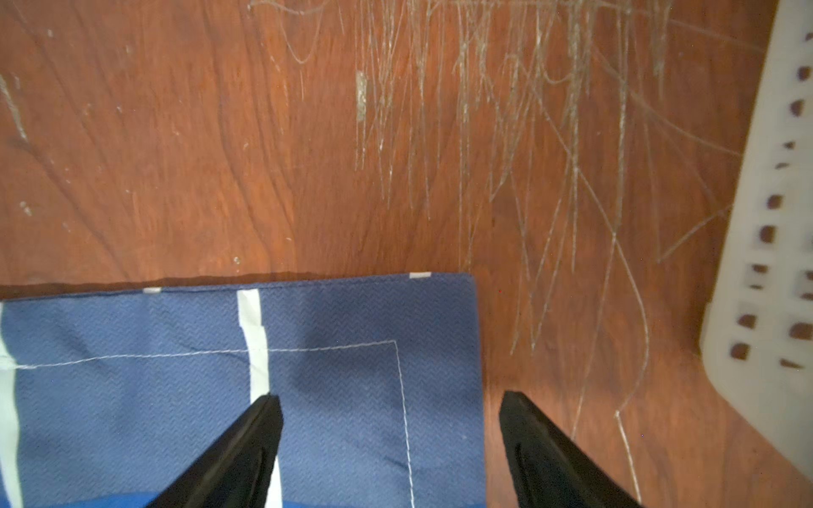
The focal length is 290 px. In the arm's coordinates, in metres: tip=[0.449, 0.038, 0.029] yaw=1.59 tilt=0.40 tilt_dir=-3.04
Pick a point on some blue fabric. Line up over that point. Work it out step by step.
Blue fabric: at (120, 420)
Where the gripper would land: (399, 385)
Gap right in the image ≈ -0.117 m
Gap up in the image ≈ -0.018 m
Image right, in the arm's axes = (cos(yaw), sin(yaw)) = (cos(1.59), sin(1.59)) = (-0.019, 1.000)
Image up, in the arm's axes = (-sin(yaw), cos(yaw)) = (-1.000, -0.019)
Move = gap right * image right + gap up * image up = -0.117 * (-0.019, 1.000) + (-0.018) * (-1.000, -0.019) = (0.020, -0.117) m
New position = tip + move = (0.449, 0.038) + (0.020, -0.117) = (0.469, -0.079) m
Length of the move = sqrt(0.020^2 + (-0.117)^2) = 0.119 m
Lined up before moving (within 0.02 m)? 0.119 >= 0.02, so no
